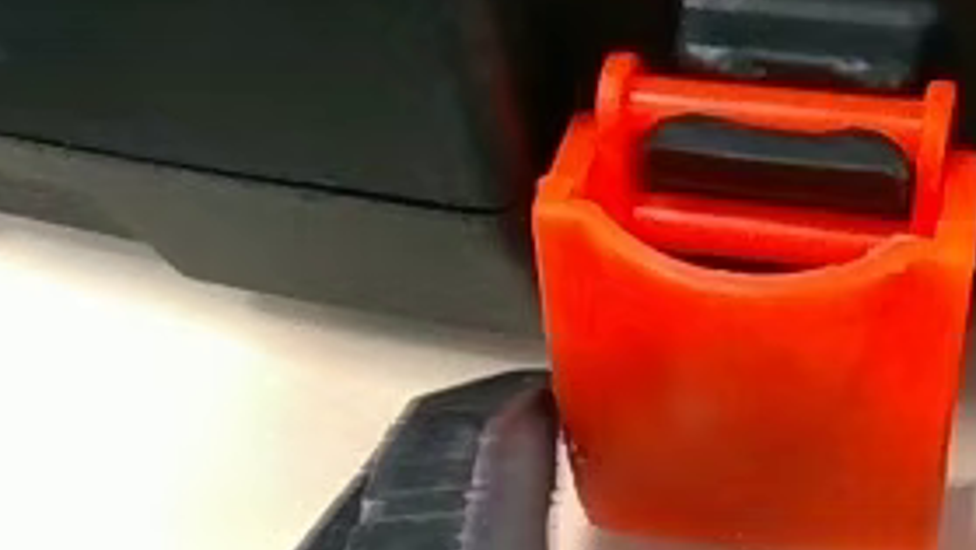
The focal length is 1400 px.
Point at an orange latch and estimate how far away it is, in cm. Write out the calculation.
Pixel: (757, 250)
Edges: (539, 276), (965, 335)
Apparent size = √((965 − 539)² + (335 − 276)²) = 430 px
Physical size ≈ 2.6 cm
Distance = focal length × physical size ÷ apparent size = 1400 × 2.6 ÷ 430 = 8.5 cm
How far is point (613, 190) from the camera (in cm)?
8.4
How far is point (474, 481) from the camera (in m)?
0.079
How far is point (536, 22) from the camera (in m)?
0.082
